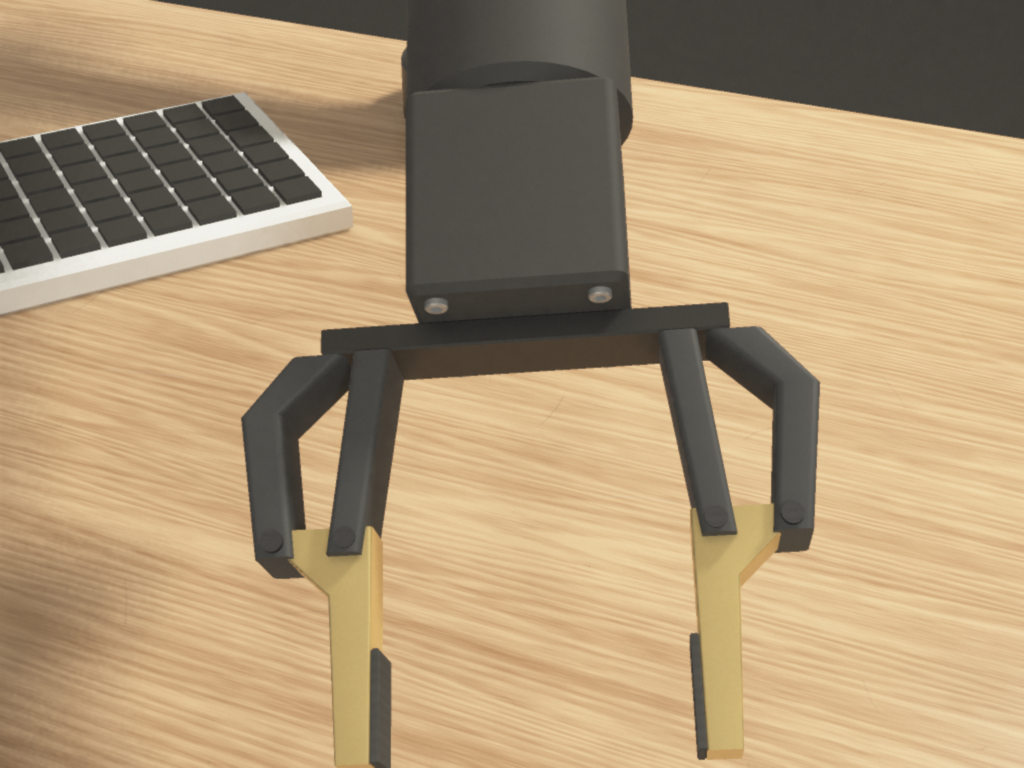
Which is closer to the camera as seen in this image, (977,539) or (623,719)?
(623,719)

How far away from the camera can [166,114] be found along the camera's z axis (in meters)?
0.70

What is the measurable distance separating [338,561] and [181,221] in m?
0.34

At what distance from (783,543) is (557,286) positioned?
69mm

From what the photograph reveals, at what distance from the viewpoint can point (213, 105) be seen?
27.71 inches

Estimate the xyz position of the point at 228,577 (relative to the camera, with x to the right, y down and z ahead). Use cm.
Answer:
(-8.7, 6.0, 46.1)

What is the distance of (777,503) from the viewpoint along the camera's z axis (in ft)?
0.97

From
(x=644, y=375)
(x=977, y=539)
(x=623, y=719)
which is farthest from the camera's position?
(x=644, y=375)

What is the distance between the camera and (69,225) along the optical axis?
0.61m

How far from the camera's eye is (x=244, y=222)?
0.62m

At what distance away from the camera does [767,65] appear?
2.71 meters

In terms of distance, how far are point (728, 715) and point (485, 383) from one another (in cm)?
27.5

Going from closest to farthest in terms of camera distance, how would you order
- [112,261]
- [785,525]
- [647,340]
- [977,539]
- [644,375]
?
1. [785,525]
2. [647,340]
3. [977,539]
4. [644,375]
5. [112,261]

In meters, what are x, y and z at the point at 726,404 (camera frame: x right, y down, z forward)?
(0.077, 0.007, 0.536)

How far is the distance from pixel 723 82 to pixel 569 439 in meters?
2.23

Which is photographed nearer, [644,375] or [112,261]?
[644,375]

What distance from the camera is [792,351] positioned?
1.850ft

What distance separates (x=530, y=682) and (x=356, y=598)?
0.447ft

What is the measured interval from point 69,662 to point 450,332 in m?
0.18

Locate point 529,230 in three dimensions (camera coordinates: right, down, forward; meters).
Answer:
(0.004, -0.032, 0.308)

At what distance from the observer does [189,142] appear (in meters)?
0.67

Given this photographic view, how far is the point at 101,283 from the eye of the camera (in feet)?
1.95

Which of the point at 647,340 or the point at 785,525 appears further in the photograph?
the point at 647,340
